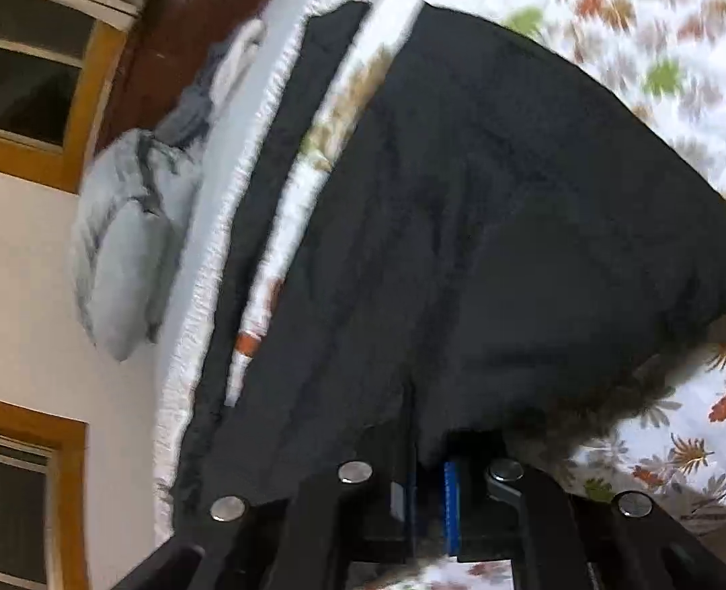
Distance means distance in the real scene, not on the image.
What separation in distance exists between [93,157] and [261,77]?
1.539 m

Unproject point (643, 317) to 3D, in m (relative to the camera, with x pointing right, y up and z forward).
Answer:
(0.058, -0.005, 0.071)

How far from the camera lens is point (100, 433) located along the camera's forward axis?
1.627 metres

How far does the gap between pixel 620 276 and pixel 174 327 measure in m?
1.228

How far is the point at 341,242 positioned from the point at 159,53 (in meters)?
1.886

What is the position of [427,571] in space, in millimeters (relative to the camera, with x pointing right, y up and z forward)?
(21, -108, 133)

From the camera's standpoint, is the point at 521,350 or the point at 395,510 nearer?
the point at 395,510

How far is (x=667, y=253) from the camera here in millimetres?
70

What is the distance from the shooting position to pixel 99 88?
153.3cm

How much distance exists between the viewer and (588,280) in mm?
83

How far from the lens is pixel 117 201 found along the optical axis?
44.69 inches

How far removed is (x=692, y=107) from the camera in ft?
0.224

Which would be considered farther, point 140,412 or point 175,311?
point 140,412

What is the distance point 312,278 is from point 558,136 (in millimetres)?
154

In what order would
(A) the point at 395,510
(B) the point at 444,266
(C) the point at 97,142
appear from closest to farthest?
(A) the point at 395,510
(B) the point at 444,266
(C) the point at 97,142

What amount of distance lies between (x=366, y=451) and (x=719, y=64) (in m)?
0.127

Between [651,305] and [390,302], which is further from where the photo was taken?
[390,302]

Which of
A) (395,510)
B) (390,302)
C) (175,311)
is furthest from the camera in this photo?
(175,311)

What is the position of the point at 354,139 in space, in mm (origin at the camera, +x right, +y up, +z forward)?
(-7, 87, 222)

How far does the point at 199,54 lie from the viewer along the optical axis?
4.925ft

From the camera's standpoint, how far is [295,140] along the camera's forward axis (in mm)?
340

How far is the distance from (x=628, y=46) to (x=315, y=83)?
29.6 centimetres

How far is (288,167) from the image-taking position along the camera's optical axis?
0.341 metres
